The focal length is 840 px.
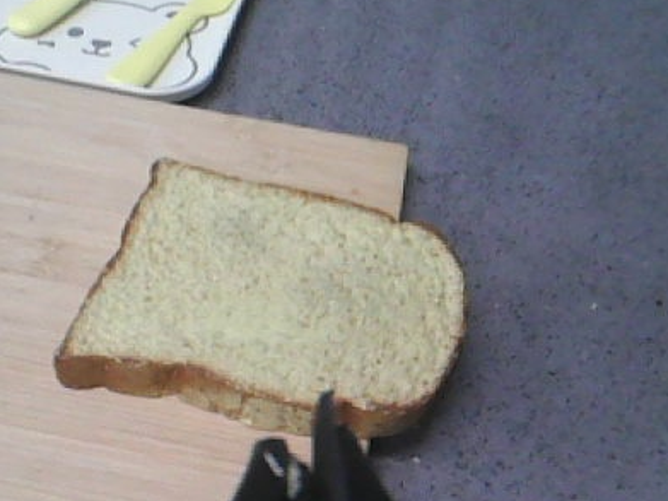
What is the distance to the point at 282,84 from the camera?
1.578 ft

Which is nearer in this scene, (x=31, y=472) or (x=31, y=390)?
(x=31, y=472)

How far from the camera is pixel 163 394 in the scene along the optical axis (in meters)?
0.308

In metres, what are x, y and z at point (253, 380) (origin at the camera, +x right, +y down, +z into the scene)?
(-0.029, 0.046, 0.298)

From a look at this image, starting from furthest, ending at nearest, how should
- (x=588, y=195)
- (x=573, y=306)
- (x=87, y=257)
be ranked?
(x=588, y=195) > (x=573, y=306) > (x=87, y=257)

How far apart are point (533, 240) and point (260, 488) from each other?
1.108 ft

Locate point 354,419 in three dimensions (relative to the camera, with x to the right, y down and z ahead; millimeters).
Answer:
(7, 60, 299)

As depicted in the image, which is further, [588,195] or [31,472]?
[588,195]

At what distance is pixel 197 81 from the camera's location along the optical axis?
44.9cm

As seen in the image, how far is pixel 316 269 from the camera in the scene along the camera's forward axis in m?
0.339

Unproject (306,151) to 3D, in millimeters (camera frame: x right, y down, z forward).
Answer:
(-14, -49, 415)

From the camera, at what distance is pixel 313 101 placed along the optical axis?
473 mm

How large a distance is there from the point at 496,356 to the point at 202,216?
5.45 inches

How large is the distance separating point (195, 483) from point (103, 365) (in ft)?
0.177

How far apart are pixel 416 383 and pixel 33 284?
15.9cm

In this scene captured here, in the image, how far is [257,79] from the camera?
482 mm

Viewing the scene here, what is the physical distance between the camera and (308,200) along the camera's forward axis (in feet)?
1.200

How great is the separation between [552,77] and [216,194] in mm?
253

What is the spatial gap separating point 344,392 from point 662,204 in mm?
234

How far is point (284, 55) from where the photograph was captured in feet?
1.648

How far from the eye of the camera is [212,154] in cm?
40.5

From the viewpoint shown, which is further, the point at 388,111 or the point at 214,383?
the point at 388,111

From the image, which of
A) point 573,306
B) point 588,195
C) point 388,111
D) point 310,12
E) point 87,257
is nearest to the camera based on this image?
point 87,257
